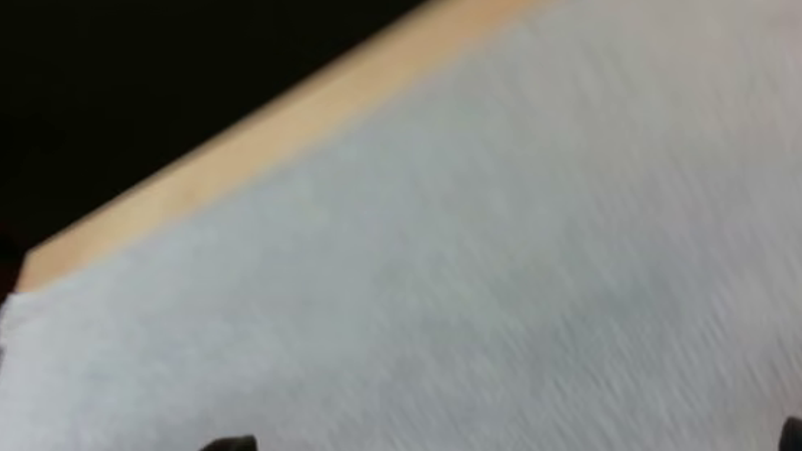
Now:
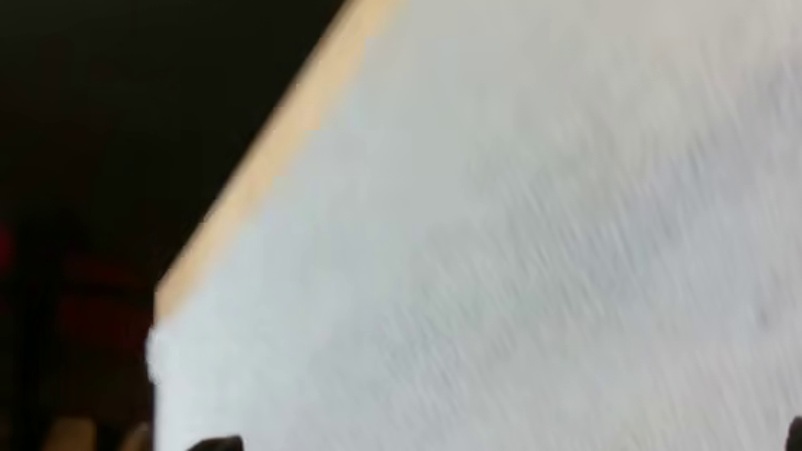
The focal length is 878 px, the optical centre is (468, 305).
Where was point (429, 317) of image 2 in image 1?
[390, 398]
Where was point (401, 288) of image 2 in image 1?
[360, 355]
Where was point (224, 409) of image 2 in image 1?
[82, 411]
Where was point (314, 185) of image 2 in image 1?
[276, 211]
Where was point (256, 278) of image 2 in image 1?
[169, 282]
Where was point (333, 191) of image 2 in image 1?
[299, 225]
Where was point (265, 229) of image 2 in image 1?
[196, 234]
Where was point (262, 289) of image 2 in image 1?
[173, 297]
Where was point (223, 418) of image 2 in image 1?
[77, 420]
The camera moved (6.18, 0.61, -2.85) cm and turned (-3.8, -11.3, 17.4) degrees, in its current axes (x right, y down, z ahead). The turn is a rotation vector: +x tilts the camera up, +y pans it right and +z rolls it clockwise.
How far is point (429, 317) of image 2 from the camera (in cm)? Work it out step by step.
In image 1: (390, 398)
Lens distortion: small
Without the rotation = (390, 398) rotated by (3.8, 11.3, -17.4) degrees = (584, 333)
Disparity in x = 584 - 429 = 155 px
Pixels from centre = 584 - 468 = 116 px
Depth = (focal length · move right - pixels from centre · move ahead) / disparity = (878 · 6.18 - 116 · (-2.85)) / 155 = (5426.04 - (-330.6)) / 155 = 5756.64 / 155 = 37.1 cm
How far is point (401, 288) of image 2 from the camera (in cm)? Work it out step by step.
In image 1: (360, 355)
Lens distortion: small
Without the rotation = (360, 355) rotated by (3.8, 11.3, -17.4) degrees = (542, 301)
Disparity in x = 542 - 401 = 141 px
Pixels from centre = 542 - 468 = 74 px
Depth = (focal length · move right - pixels from centre · move ahead) / disparity = (878 · 6.18 - 74 · (-2.85)) / 141 = (5426.04 - (-210.9)) / 141 = 5636.94 / 141 = 40.0 cm
